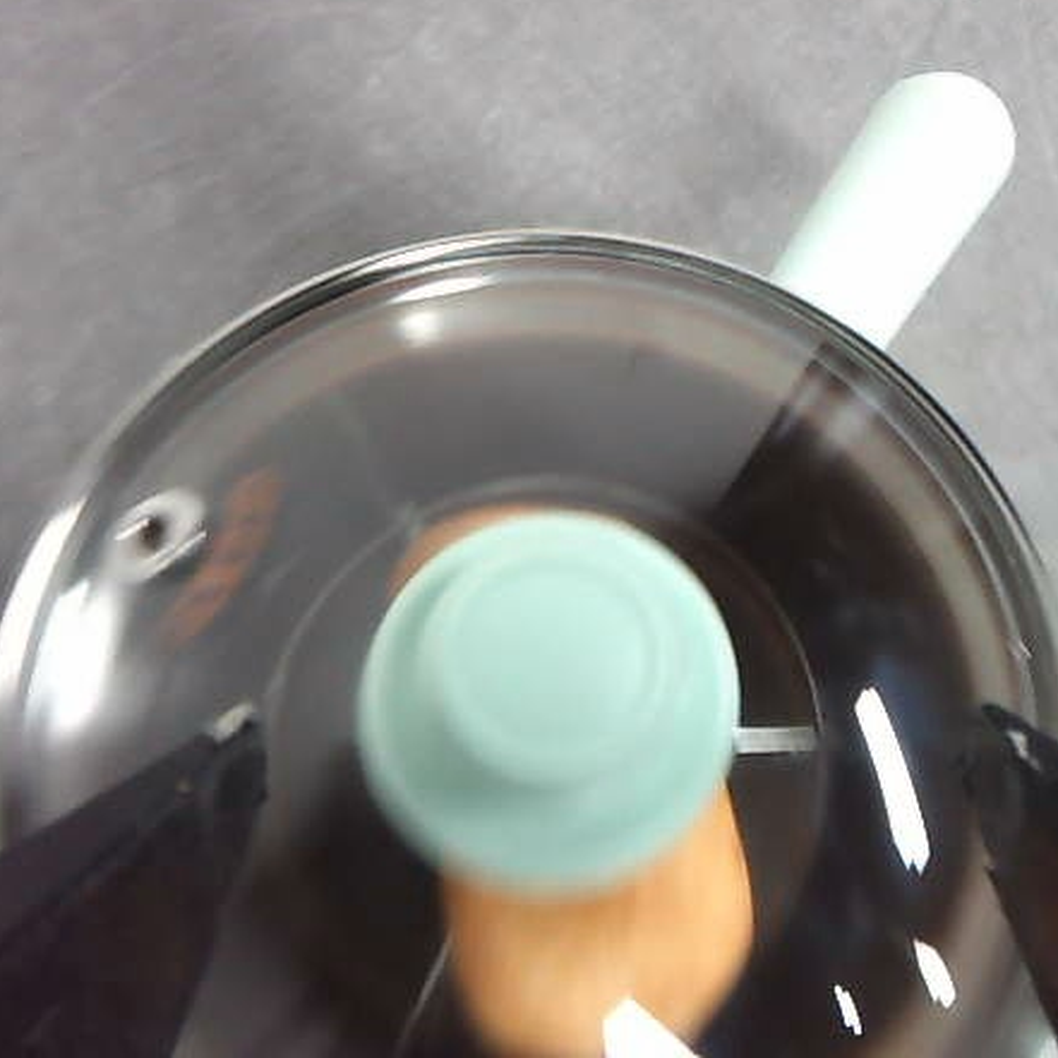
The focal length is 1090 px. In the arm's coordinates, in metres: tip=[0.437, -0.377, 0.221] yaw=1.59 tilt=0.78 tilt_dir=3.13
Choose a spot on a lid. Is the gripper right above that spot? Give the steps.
Lid: pixel (226, 552)
Where the gripper would land: (623, 746)
Offset right in the picture ≈ -0.064 m
Offset up in the picture ≈ 0.041 m
Picture right, in the arm's axes = (cos(yaw), sin(yaw)) = (cos(1.59), sin(1.59)) = (-0.019, 1.000)
Picture up, in the arm's axes = (-sin(yaw), cos(yaw)) = (-1.000, -0.019)
Move = offset right * picture right + offset up * picture up = -0.064 * (-0.019, 1.000) + 0.041 * (-1.000, -0.019) = (-0.040, -0.065) m
Goal = tip + move = (0.437, -0.377) + (-0.040, -0.065) = (0.397, -0.442) m
Length of the move = sqrt((-0.040)^2 + (-0.065)^2) = 0.076 m
Lined up (within 0.02 m)? 0.076 >= 0.02, so no
